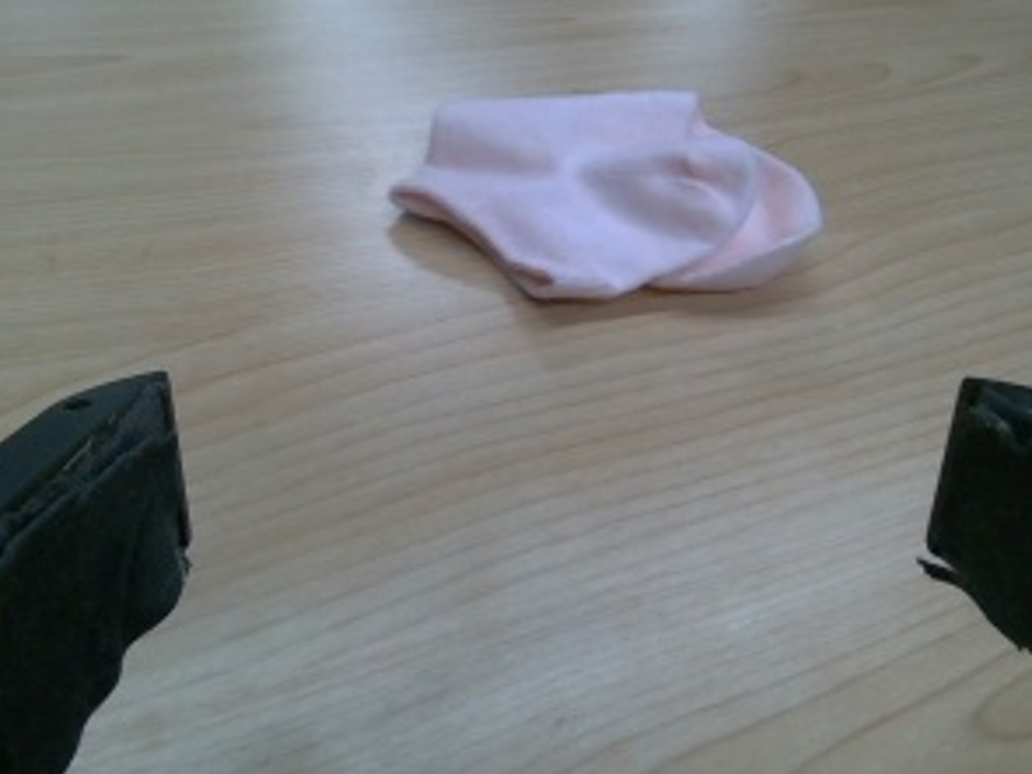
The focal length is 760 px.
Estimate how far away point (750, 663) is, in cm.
13.8
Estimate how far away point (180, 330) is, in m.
0.179
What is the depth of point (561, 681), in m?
0.133
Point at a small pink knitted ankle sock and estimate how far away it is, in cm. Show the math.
Pixel: (606, 194)
Opposite edges: (401, 206), (806, 185)
Apparent span = √((806 - 401)² + (206 - 185)²) = 406 px
Actual span ≈ 11.4 cm
Depth = focal length · actual span / apparent span = 760 · 11.4 / 406 = 21.3 cm
